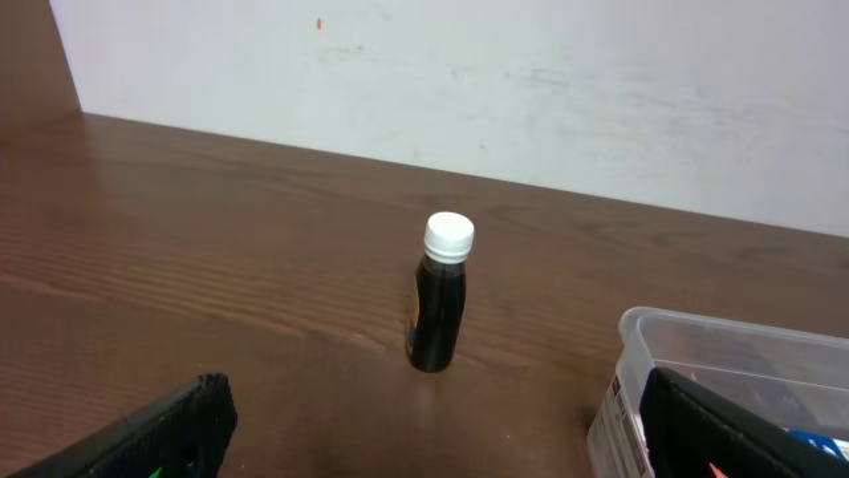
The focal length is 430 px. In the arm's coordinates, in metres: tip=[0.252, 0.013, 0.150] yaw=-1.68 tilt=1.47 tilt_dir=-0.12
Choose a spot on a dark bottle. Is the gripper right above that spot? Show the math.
Dark bottle: at (449, 233)
Going straight down, the gripper lands: below the image
Gap right in the image ≈ 0.022 m
Gap up in the image ≈ 0.159 m
Image right, in the arm's axes = (cos(yaw), sin(yaw)) = (cos(-1.68), sin(-1.68)) = (-0.109, -0.994)
Image up, in the arm's axes = (-sin(yaw), cos(yaw)) = (0.994, -0.109)
Move = gap right * image right + gap up * image up = 0.022 * (-0.109, -0.994) + 0.159 * (0.994, -0.109) = (0.156, -0.039) m
Target = tip + move = (0.252, 0.013) + (0.156, -0.039) = (0.408, -0.026) m
Length of the move = sqrt(0.156^2 + (-0.039)^2) = 0.161 m
Lined up (within 0.02 m)? 0.161 >= 0.02, so no
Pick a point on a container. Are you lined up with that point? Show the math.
Container: at (776, 369)
Going straight down, the gripper lands: below the image
Gap right in the image ≈ 0.219 m
Gap up in the image ≈ 0.109 m
Image right, in the arm's axes = (cos(yaw), sin(yaw)) = (cos(-1.68), sin(-1.68)) = (-0.109, -0.994)
Image up, in the arm's axes = (-sin(yaw), cos(yaw)) = (0.994, -0.109)
Move = gap right * image right + gap up * image up = 0.219 * (-0.109, -0.994) + 0.109 * (0.994, -0.109) = (0.084, -0.230) m
Target = tip + move = (0.252, 0.013) + (0.084, -0.230) = (0.336, -0.217) m
Length of the move = sqrt(0.084^2 + (-0.230)^2) = 0.245 m
Lined up (within 0.02 m)? 0.245 >= 0.02, so no
